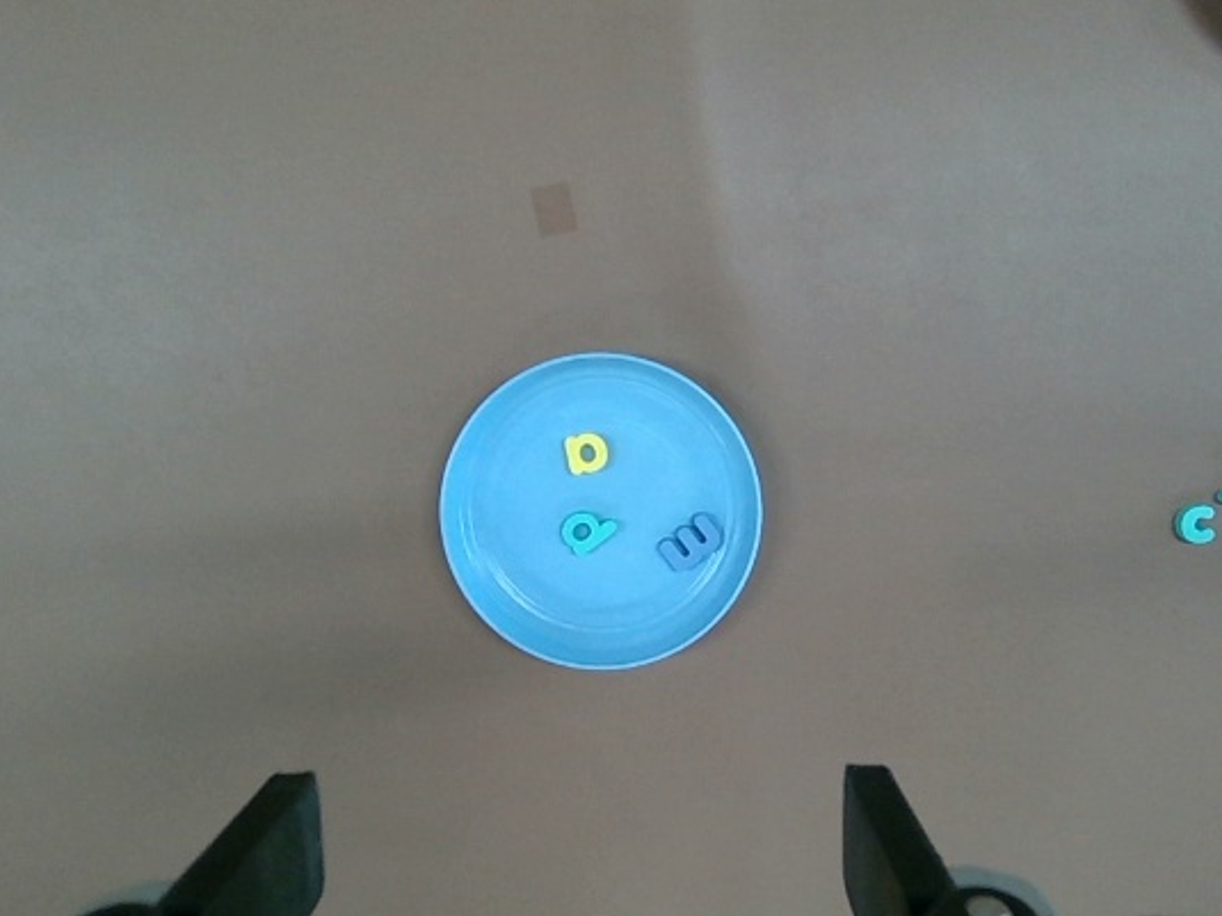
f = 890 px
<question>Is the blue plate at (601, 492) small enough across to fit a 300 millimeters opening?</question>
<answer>yes</answer>
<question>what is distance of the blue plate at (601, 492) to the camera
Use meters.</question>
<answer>about 0.562 meters</answer>
